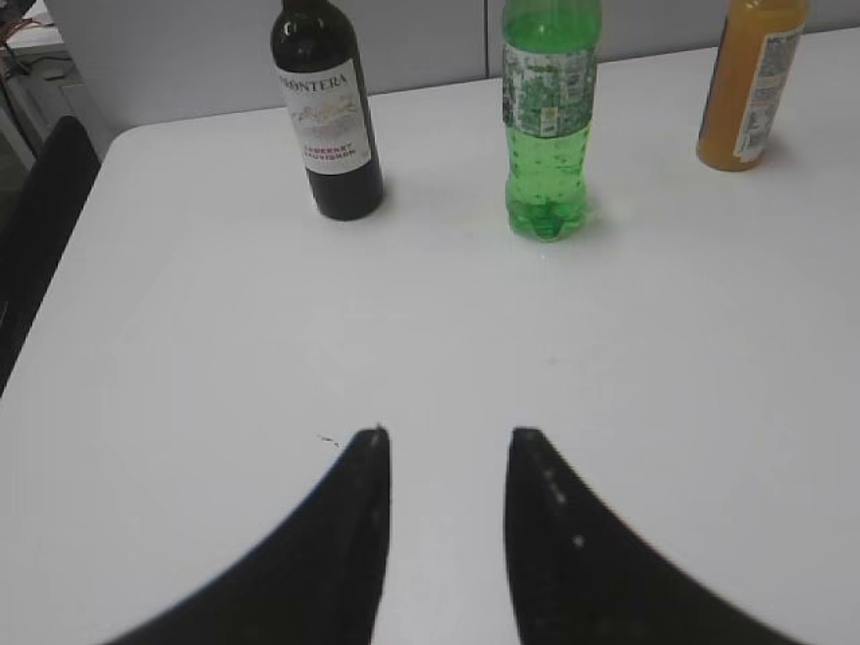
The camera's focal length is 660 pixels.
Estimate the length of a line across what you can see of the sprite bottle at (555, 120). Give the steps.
Real span ≈ 5.9 cm
Endpoints: (504, 120), (590, 120)
Apparent span = 590 - 504 = 86 px
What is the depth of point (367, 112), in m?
0.525
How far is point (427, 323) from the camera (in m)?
0.473
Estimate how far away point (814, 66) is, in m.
0.683
